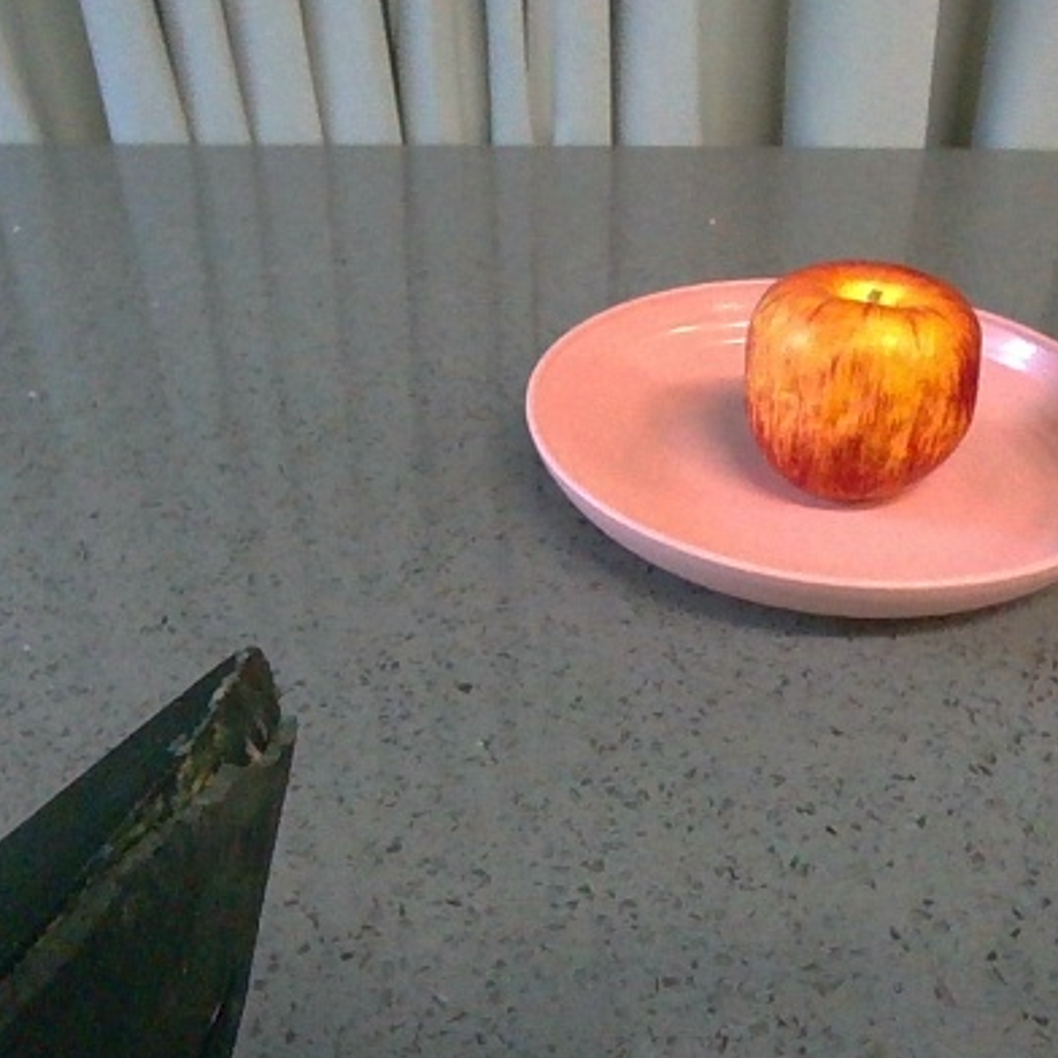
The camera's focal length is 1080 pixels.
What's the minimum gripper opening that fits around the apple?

About 2.6 inches, judging by the image.

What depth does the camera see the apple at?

Approximately 11.5 inches.

